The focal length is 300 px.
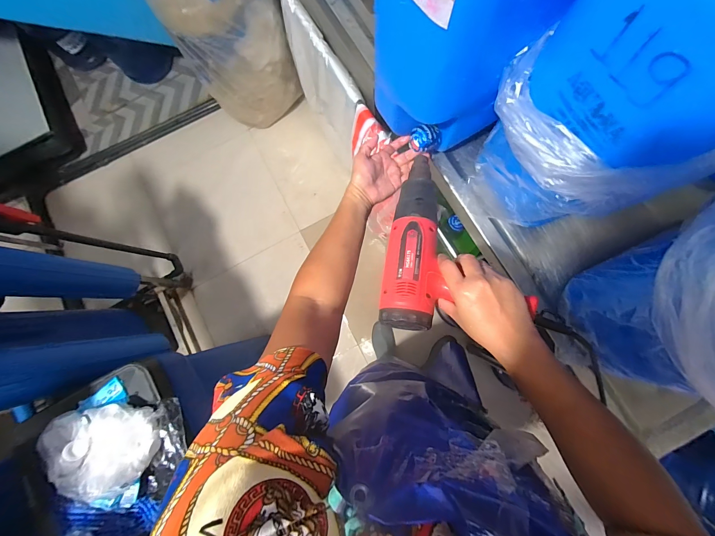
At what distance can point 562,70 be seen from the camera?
0.28 metres

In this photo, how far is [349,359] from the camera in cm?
138.0

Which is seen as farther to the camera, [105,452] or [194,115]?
[194,115]

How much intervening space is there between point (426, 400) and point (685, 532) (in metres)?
0.24

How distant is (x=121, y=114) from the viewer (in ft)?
5.21

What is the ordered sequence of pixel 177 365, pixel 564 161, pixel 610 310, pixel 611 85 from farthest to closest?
pixel 177 365 → pixel 610 310 → pixel 564 161 → pixel 611 85

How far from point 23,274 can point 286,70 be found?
1.22m

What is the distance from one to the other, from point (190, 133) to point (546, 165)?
175.9 cm

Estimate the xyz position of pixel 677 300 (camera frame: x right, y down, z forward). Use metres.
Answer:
(0.290, 0.030, 0.273)

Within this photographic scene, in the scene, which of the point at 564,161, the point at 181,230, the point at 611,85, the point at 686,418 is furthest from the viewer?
the point at 181,230

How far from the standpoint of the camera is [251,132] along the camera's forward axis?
1.54m

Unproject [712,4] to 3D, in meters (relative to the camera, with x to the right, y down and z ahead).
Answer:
(0.209, -0.155, 0.178)

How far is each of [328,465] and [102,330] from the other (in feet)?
4.23

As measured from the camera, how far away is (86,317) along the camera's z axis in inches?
45.35

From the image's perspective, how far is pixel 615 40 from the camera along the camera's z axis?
229 millimetres

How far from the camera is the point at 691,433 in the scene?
452 millimetres

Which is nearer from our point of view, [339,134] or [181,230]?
[339,134]

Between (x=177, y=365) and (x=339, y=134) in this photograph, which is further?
(x=339, y=134)

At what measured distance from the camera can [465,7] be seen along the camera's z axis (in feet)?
0.86

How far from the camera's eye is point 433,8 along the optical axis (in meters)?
0.27

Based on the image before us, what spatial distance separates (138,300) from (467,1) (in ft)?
5.13

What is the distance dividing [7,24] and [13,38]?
8.0 centimetres

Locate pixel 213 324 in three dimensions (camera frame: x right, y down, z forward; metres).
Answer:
(-0.678, 0.266, 1.414)
